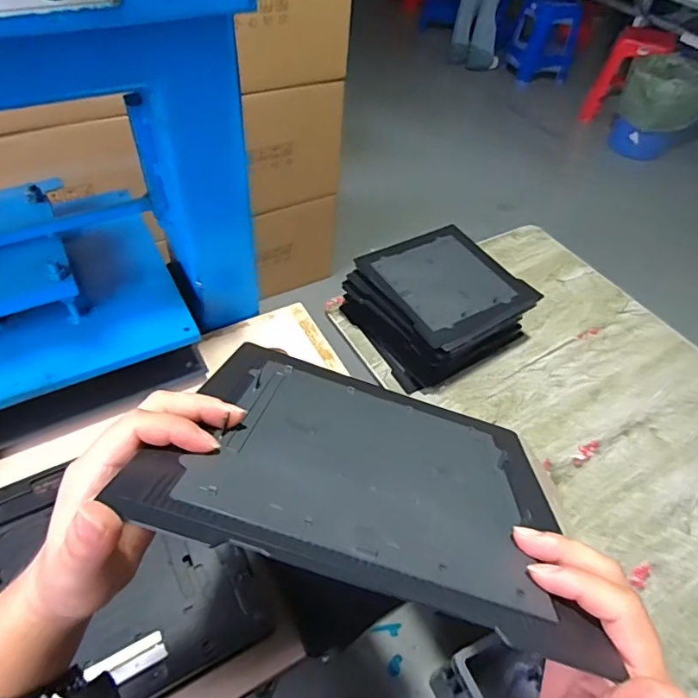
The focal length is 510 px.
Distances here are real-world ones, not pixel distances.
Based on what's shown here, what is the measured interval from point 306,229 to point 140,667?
4.668 feet

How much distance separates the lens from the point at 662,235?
2.396 metres

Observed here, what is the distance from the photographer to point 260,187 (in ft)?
4.752

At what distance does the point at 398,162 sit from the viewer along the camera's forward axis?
2.592m

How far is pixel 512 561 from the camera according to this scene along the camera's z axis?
266 millimetres

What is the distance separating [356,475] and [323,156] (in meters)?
1.363

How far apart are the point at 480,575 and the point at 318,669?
110.3cm

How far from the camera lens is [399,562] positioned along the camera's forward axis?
0.787 ft

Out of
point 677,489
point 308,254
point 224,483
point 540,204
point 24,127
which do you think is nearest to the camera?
point 224,483

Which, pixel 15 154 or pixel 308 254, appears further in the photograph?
pixel 308 254

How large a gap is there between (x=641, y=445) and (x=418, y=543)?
0.715 metres

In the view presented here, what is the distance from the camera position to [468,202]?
8.464ft

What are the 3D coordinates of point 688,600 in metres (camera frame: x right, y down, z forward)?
(0.444, 0.329, 0.672)

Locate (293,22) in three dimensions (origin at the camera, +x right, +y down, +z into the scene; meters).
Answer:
(-0.137, -0.810, 1.259)

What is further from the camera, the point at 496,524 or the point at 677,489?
the point at 677,489

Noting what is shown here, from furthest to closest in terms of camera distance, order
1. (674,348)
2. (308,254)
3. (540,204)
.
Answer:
(540,204), (308,254), (674,348)

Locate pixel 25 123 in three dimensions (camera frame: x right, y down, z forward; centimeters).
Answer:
(-72.8, -50.7, 114.1)

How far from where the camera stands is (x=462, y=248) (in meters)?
0.928

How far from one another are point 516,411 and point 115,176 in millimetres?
1274

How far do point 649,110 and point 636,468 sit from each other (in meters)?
2.237

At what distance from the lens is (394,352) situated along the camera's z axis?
88.0 centimetres

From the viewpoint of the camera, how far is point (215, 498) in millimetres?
243
